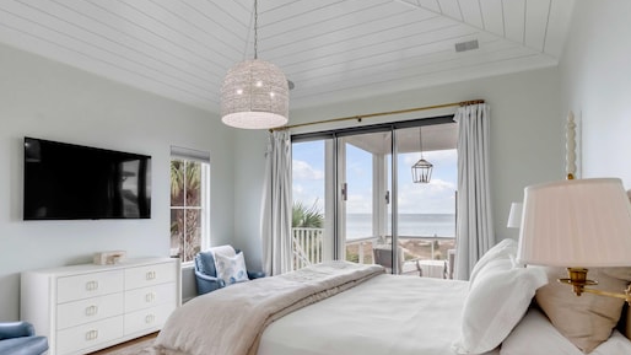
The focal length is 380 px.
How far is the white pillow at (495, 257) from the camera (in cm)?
235.1
